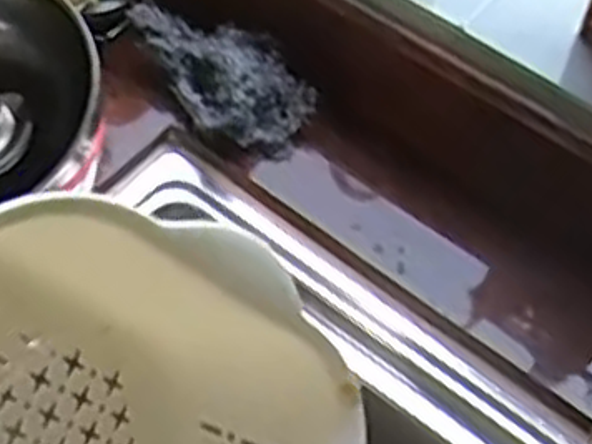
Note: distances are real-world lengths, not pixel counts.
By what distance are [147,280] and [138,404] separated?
6.5cm

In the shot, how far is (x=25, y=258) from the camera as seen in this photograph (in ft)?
1.388

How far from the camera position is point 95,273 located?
43.8 cm

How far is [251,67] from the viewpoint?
614mm

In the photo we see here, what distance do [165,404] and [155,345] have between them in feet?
0.109

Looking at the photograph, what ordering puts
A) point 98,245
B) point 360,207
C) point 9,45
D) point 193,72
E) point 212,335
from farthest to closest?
point 360,207, point 193,72, point 9,45, point 212,335, point 98,245

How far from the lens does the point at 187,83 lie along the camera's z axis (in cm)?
61.8

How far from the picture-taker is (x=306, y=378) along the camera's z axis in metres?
0.498

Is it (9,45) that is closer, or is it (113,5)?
(9,45)

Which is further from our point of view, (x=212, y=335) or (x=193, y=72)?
(x=193, y=72)

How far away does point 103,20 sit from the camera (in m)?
0.654

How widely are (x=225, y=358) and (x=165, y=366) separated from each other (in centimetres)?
2.8

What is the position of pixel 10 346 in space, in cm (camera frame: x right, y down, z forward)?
(-11.5, 5.0, 42.4)

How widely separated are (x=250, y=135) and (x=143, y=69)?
0.105m

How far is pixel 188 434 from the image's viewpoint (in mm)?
494

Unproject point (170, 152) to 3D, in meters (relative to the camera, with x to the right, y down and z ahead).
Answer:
(-0.074, -0.041, 0.624)

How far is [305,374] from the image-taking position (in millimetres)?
498

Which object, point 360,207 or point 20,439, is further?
point 360,207

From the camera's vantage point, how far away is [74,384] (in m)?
0.452

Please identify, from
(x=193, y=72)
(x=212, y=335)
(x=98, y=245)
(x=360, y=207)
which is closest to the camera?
(x=98, y=245)

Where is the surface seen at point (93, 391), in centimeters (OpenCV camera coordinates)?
(-8.8, 7.4, 46.0)

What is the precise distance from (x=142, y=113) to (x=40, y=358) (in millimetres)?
252
